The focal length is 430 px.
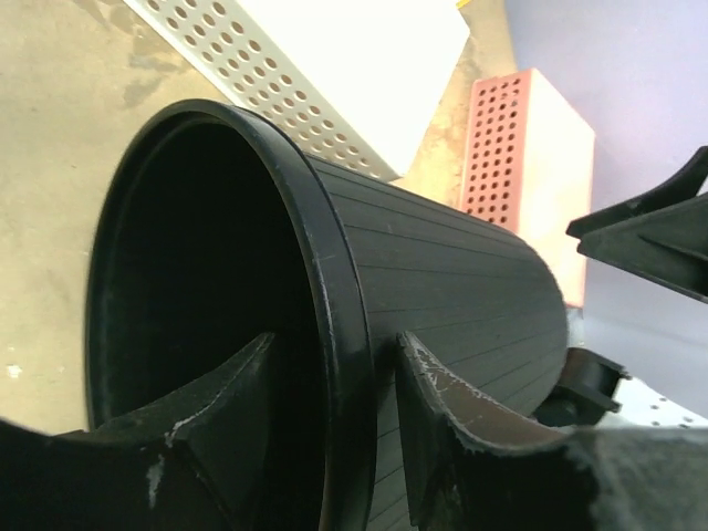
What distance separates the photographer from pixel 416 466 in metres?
0.100

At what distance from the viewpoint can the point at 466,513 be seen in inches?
2.40

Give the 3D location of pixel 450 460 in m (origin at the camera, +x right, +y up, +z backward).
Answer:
(0.014, -0.030, -0.067)

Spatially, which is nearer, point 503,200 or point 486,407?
point 486,407

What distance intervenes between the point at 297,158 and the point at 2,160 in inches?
8.68

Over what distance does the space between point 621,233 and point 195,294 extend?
0.263 meters

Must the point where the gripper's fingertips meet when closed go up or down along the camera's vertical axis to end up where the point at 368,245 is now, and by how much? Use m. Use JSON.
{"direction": "up", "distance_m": 0.033}

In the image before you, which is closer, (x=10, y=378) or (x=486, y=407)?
(x=486, y=407)

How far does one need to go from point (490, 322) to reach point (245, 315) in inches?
5.05

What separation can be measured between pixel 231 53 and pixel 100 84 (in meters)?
0.089

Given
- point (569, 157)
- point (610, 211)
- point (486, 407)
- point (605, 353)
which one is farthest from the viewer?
point (605, 353)

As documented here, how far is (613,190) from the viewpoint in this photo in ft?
2.176

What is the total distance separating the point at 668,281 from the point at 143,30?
38.7cm

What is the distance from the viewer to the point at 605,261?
0.278 metres

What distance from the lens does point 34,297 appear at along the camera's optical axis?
25.7 cm

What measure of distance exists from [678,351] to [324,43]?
2.381 feet

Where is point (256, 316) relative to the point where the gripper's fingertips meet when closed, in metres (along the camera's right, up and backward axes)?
(-0.048, -0.001, -0.084)

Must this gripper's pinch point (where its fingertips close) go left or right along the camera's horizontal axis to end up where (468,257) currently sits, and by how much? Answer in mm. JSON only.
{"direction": "right", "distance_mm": 60}

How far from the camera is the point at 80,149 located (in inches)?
10.77

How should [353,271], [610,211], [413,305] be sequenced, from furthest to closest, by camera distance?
1. [610,211]
2. [413,305]
3. [353,271]

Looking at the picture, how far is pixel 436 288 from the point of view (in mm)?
171

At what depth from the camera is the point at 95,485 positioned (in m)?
0.048

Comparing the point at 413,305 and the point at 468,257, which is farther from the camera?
the point at 468,257

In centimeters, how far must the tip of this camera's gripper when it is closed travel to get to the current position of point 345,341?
3.4

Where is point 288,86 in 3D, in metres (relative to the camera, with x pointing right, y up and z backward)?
(-0.052, 0.132, -0.310)

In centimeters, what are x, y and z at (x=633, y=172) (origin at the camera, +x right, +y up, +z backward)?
(40.9, 14.5, -63.6)

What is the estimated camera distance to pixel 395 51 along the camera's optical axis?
34.8 centimetres
